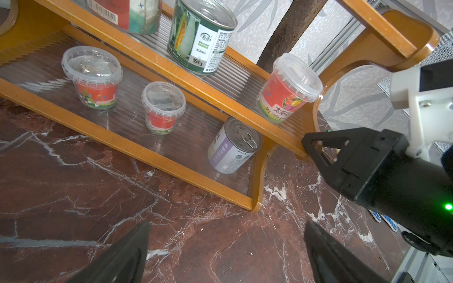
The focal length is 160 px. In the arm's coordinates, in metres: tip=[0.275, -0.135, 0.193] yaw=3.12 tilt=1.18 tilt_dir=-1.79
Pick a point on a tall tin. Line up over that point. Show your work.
Tall tin: at (205, 22)
Spot straight below the gripper: (169, 255)
Offset right in the image ≈ -0.040 m, ignoring height (the point only appears right of the landing spot because of the viewpoint)
Offset up in the image ≈ 0.176 m
Image right, in the arm's axes = (cos(yaw), sin(yaw)) = (cos(3.12), sin(3.12)) = (-1.000, 0.022)
Image up, in the arm's axes = (-sin(yaw), cos(yaw)) = (-0.022, -1.000)
Move = offset right * image right + offset up * image up = -0.040 * (-1.000, 0.022) + 0.176 * (-0.022, -1.000) = (0.036, -0.177) m
New position = tip + move = (0.275, -0.135) + (0.036, -0.177) = (0.311, -0.312) m
Distance to move = sqrt(0.036^2 + (-0.177)^2) = 0.181 m
Already lined up (within 0.02 m)? 0.181 >= 0.02, so no
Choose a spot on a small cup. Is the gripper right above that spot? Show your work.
Small cup: at (161, 109)
Spot straight below the gripper: (169, 255)
Offset right in the image ≈ -0.066 m
Offset up in the image ≈ 0.186 m
Image right, in the arm's axes = (cos(yaw), sin(yaw)) = (cos(3.12), sin(3.12)) = (-1.000, 0.022)
Image up, in the arm's axes = (-sin(yaw), cos(yaw)) = (-0.022, -1.000)
Move = offset right * image right + offset up * image up = -0.066 * (-1.000, 0.022) + 0.186 * (-0.022, -1.000) = (0.062, -0.187) m
New position = tip + move = (0.275, -0.135) + (0.062, -0.187) = (0.337, -0.322) m
Distance to move = sqrt(0.062^2 + (-0.187)^2) = 0.197 m
Lined up (within 0.02 m)? 0.197 >= 0.02, so no
